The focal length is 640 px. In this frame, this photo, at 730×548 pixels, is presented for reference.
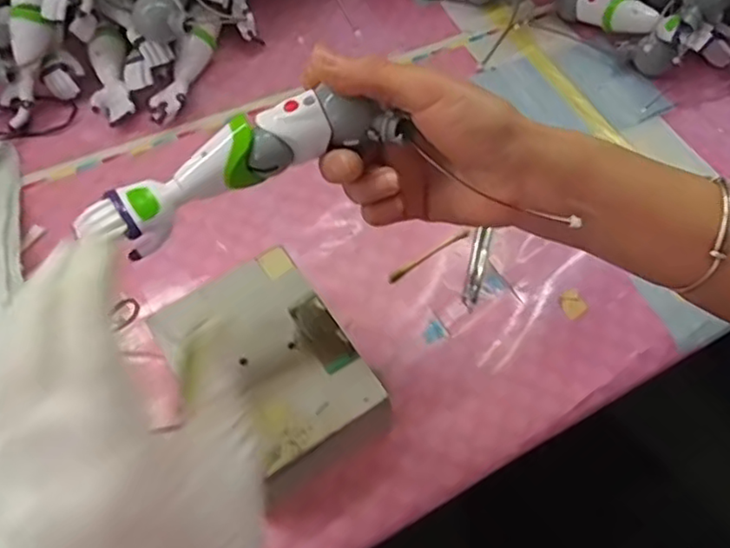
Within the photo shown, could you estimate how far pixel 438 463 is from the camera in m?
0.394

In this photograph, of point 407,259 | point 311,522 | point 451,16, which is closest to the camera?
point 311,522

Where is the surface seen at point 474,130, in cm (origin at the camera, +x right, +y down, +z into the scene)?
(5.0, -6.5, 28.4)

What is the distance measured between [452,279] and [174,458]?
0.897 ft

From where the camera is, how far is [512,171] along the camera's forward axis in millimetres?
292

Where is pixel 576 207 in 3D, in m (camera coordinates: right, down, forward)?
(0.103, -0.032, 0.301)

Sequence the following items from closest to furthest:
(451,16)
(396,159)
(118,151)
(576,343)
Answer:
(396,159), (576,343), (118,151), (451,16)

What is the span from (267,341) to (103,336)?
16.9 cm

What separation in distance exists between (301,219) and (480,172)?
215 millimetres

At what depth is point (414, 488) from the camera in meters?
0.388

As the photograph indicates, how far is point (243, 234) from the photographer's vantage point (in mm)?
481

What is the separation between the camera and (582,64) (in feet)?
1.835

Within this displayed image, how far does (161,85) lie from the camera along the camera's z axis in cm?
55.2

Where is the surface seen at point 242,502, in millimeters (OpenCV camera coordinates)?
(-41, 79, 230)

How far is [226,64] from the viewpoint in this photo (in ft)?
1.899

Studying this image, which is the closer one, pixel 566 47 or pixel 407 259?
pixel 407 259

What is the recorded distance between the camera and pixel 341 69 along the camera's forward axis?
0.951 feet

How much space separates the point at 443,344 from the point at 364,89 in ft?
0.648

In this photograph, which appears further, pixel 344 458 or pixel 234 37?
pixel 234 37

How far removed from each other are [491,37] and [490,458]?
1.269 feet

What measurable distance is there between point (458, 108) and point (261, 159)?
0.096m

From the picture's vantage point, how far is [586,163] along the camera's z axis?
0.289 m

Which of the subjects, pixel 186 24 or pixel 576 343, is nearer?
pixel 576 343
